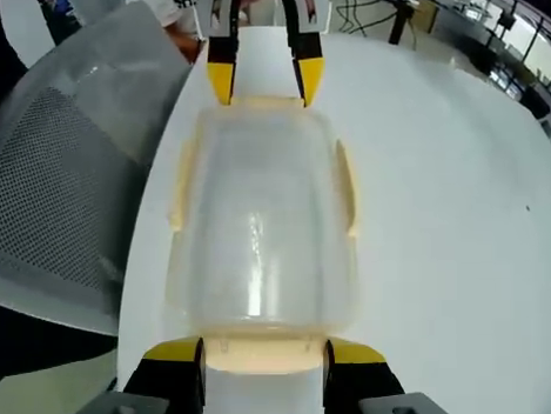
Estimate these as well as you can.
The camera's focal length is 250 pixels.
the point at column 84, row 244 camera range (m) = 0.18
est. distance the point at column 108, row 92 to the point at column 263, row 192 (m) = 0.24
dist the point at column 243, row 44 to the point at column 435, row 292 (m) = 0.53
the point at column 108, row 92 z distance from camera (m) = 0.24
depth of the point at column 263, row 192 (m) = 0.22
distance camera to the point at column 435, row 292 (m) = 0.20
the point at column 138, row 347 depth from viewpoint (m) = 0.17
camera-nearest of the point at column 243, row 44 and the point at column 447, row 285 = point at column 447, row 285
